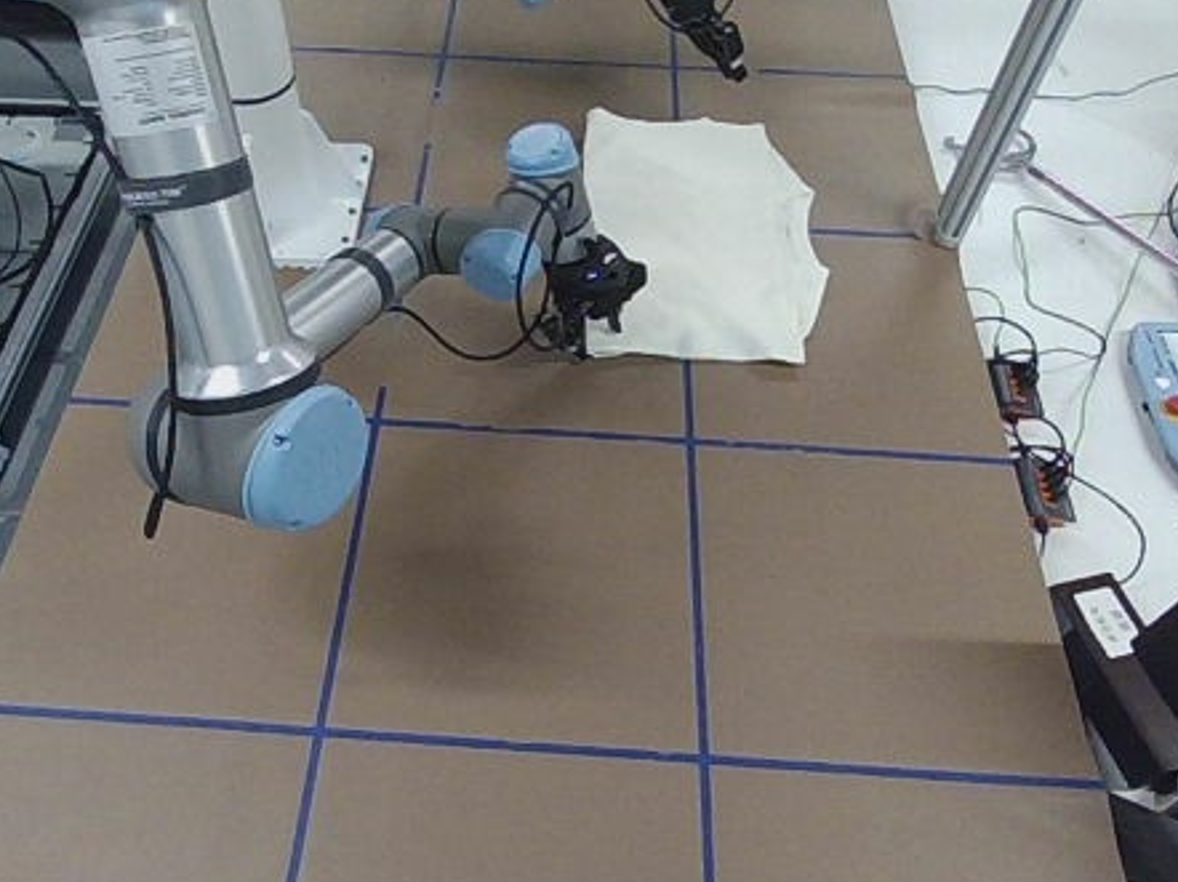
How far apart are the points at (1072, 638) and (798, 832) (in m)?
0.417
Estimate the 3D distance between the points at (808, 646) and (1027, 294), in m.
0.809
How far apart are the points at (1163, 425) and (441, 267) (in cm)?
103.0
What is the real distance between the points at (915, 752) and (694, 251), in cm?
74.7
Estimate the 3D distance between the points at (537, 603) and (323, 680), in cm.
24.9
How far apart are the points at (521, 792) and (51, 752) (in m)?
0.484
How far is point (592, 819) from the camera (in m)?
0.976
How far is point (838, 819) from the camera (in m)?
0.977
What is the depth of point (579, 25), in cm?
178.2
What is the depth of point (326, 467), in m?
0.765
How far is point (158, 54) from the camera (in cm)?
62.6
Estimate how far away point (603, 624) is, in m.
1.097
